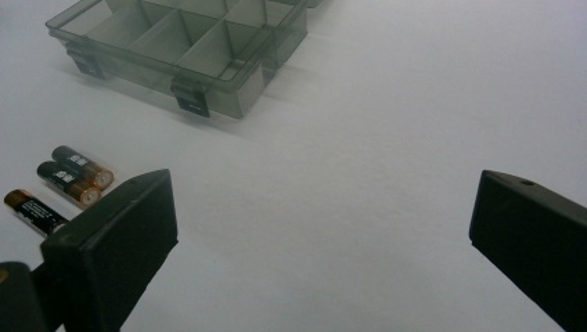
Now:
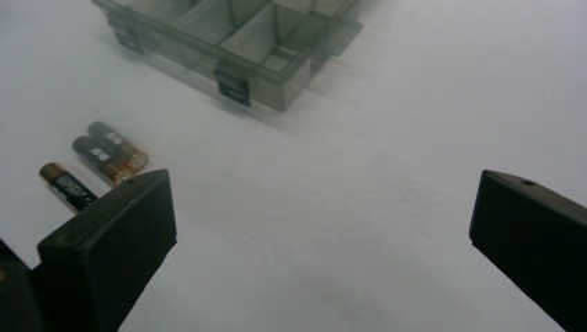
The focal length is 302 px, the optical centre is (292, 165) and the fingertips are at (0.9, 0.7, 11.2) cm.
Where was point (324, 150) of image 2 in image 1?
[283, 150]
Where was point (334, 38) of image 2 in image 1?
[281, 45]
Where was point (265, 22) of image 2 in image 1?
[217, 38]
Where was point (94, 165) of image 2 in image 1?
[59, 187]
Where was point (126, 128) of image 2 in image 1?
[90, 150]
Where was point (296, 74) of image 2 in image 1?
[248, 81]
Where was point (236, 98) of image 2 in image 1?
[195, 111]
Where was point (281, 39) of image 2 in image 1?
[236, 53]
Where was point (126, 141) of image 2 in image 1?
[90, 161]
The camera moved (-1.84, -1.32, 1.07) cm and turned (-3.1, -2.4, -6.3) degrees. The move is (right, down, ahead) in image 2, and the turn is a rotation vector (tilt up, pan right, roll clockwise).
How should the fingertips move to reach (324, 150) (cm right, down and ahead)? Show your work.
Match in image 1: (283, 150)
Lens distortion: small
With the camera's turn undone = (283, 150) rotated by (3.1, 2.4, 6.3) degrees = (298, 133)
Shift in x = 298 - 324 = -26 px
Pixels from centre = 298 - 292 = 6 px
Depth = (focal length * move right - pixels from centre * move ahead) / shift = (302 * (-1.84) - 6 * 1.07) / (-26) = (-555.68 - 6.42) / (-26) = -562.1 / (-26) = 21.6 cm
Right of the camera = (x - centre x) * depth / focal length = (324 - 292) * 21.6 / 302 = 2.3 cm
Down from the camera = (y - centre y) * depth / focal length = (150 - 165) * 21.6 / 302 = -1.1 cm
Offset = (right, down, depth) - fingertips = (2.3, -1.1, 21.6) - (0.9, 0.7, 11.2) = (1.4, -1.8, 10.4) cm
Is that point where the fingertips would close? no
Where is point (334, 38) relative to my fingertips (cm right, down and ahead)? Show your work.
Match in image 1: (281, 45)
Lens distortion: small
With the camera's turn undone = (281, 45) rotated by (3.1, 2.4, 6.3) degrees = (308, 26)
Shift in x = 308 - 334 = -26 px
Pixels from centre = 308 - 292 = 16 px
Depth = (focal length * move right - pixels from centre * move ahead) / shift = (302 * (-1.84) - 16 * 1.07) / (-26) = (-555.68 - 17.12) / (-26) = -572.8 / (-26) = 22.0 cm
Right of the camera ≈ 3.0 cm
Down from the camera ≈ -9.4 cm
Offset = (right, down, depth) - fingertips = (3.0, -9.4, 22.0) - (0.9, 0.7, 11.2) = (2.1, -10.1, 10.8) cm
Is that point where the fingertips would close? no
